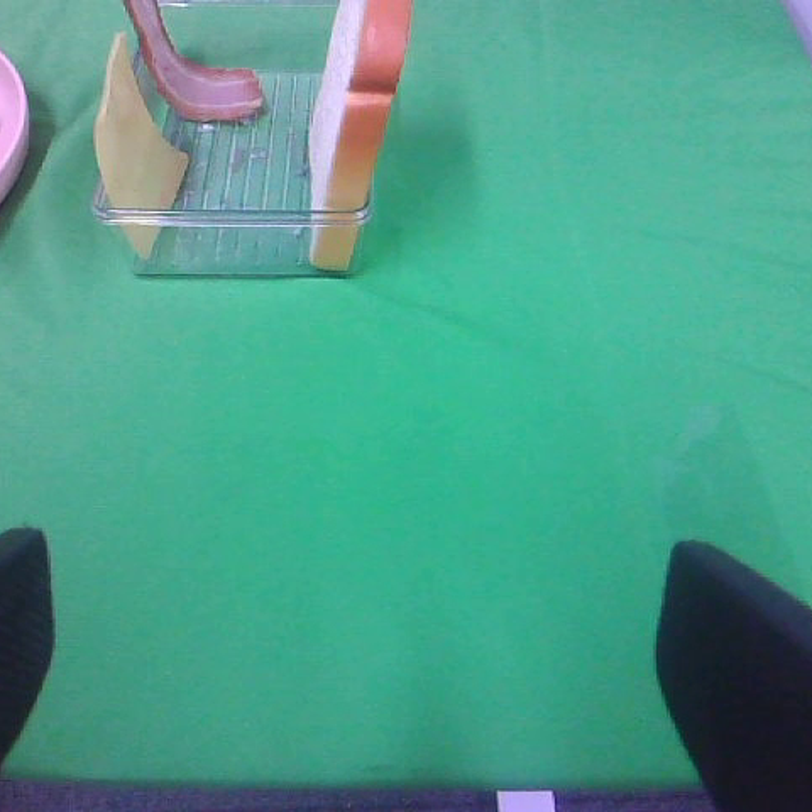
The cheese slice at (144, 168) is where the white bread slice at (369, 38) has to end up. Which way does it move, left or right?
left
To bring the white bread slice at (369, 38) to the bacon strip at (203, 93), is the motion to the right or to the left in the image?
left
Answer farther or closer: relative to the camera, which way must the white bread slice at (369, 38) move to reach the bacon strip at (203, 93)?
farther
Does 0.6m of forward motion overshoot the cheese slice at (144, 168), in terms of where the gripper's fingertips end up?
Yes
